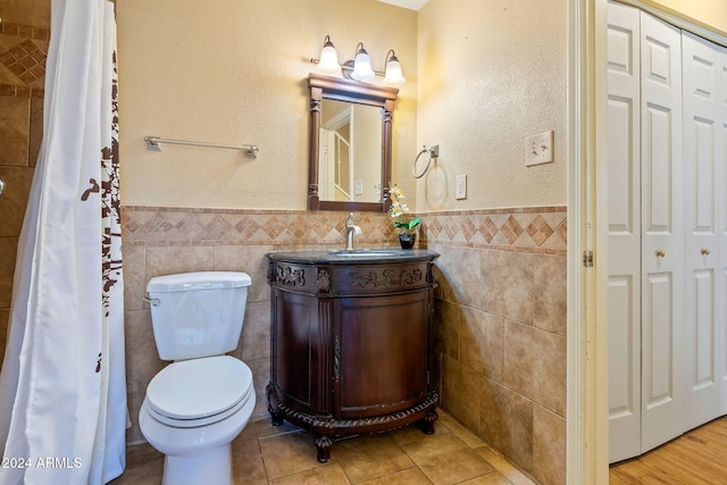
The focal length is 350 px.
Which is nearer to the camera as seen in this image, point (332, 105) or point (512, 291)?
point (512, 291)

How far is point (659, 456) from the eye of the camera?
159 cm

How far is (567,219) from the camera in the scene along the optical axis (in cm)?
129

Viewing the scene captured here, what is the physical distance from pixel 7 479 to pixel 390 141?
7.04 feet

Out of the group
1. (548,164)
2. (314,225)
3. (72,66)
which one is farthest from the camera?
(314,225)

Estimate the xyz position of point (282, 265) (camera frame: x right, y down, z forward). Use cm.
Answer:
(-40, 11, 169)

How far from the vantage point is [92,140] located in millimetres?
1225

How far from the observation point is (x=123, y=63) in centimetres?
164

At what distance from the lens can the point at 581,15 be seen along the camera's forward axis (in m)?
1.25

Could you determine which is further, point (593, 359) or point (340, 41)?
point (340, 41)

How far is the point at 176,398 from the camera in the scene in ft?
3.99

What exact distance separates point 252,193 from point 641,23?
6.59 ft

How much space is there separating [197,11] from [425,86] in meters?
1.32

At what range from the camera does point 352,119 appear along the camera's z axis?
82.9 inches

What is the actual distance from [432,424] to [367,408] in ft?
1.42

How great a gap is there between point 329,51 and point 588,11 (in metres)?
1.23

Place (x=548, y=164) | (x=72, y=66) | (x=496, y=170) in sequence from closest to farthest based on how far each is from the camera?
(x=72, y=66)
(x=548, y=164)
(x=496, y=170)

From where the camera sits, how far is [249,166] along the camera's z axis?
1.88 metres

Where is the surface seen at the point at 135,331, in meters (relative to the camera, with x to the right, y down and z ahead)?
(-1.11, 0.43, 1.68)

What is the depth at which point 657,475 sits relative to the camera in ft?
4.82

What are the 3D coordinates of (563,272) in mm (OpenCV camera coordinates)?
(764, 113, 1315)

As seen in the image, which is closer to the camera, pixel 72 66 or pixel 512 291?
pixel 72 66

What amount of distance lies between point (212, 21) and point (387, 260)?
1540 millimetres
